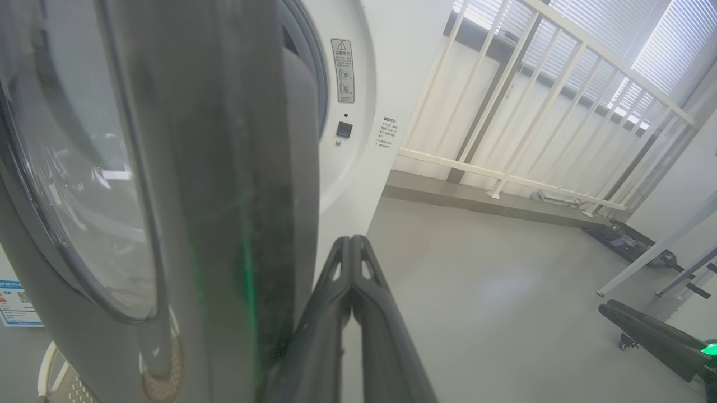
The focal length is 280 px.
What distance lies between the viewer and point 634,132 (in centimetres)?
164.0

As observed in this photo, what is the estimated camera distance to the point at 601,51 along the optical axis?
1216 mm

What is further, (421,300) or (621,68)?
(621,68)

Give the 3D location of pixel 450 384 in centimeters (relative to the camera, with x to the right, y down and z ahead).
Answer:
(19.9, 40.5, 57.7)

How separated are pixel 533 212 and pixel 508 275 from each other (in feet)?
2.469

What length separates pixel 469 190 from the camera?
1.646 metres

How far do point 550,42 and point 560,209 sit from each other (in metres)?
1.109

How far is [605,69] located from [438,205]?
1.075 metres

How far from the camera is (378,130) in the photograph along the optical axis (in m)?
0.415

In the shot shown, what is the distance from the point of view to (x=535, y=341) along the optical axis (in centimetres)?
77.4

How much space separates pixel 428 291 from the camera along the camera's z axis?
83.1 centimetres

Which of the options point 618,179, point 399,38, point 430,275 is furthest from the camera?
point 618,179

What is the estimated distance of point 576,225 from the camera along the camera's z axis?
1797 millimetres

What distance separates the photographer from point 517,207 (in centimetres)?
157.7

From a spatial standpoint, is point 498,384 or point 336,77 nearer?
point 336,77

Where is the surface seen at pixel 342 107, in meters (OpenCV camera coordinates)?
(-0.021, -0.125, 0.395)

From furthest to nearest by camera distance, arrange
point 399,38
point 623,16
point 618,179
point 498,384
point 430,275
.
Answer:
point 618,179 → point 623,16 → point 430,275 → point 498,384 → point 399,38

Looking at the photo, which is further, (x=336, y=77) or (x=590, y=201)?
(x=590, y=201)

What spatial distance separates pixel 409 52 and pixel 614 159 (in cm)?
211.1

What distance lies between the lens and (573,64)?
1258mm

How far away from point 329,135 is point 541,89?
1401 mm

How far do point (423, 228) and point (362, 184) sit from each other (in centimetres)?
80.9

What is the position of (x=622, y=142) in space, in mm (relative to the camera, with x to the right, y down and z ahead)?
(1666, -330, 1665)
